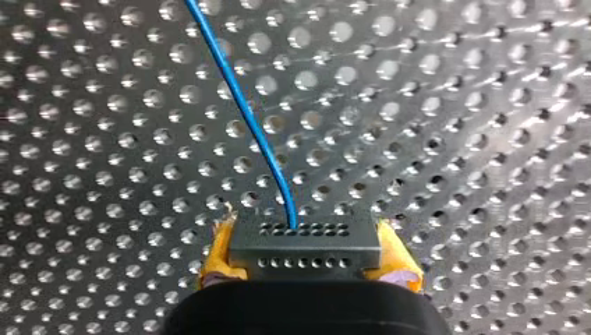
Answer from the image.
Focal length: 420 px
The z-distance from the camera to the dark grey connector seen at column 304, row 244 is 12cm.
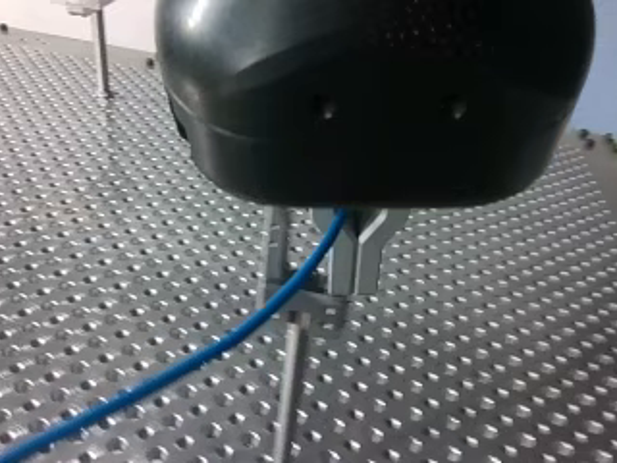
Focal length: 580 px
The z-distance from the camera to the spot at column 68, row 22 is 81cm.
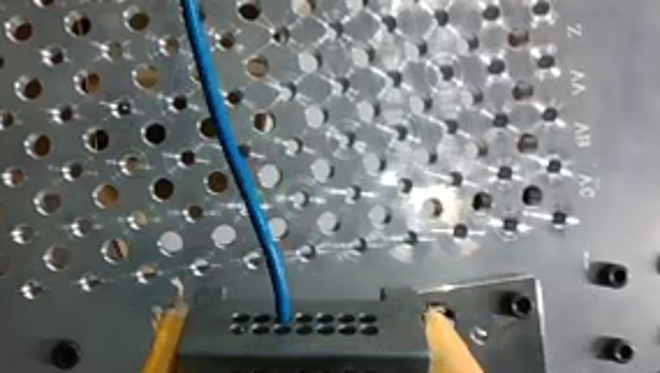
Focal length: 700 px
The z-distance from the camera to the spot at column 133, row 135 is 25cm.
